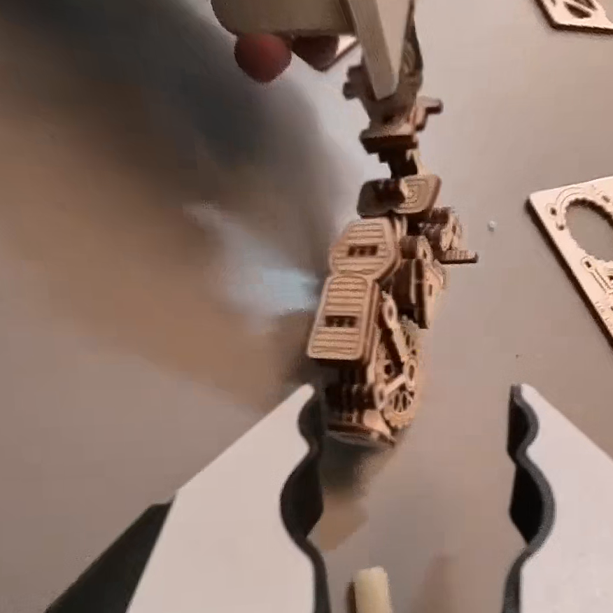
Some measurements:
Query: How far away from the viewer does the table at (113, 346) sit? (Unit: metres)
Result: Approximately 0.172 m.
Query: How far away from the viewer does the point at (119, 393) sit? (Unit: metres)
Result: Approximately 0.164 m.
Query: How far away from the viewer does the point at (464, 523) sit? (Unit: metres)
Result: Approximately 0.161 m.
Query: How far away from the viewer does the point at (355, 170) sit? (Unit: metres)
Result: Approximately 0.232 m.
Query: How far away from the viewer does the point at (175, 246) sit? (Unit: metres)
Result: Approximately 0.194 m.
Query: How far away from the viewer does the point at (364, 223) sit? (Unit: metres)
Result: Approximately 0.167 m.
